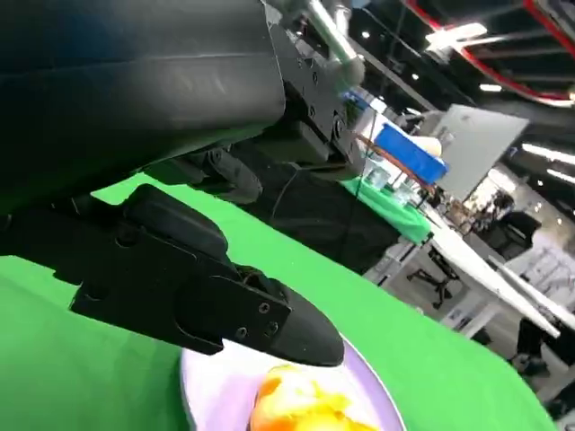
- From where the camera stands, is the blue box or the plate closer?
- the plate
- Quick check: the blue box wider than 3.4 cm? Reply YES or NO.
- YES
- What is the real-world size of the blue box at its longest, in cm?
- 23.5 cm
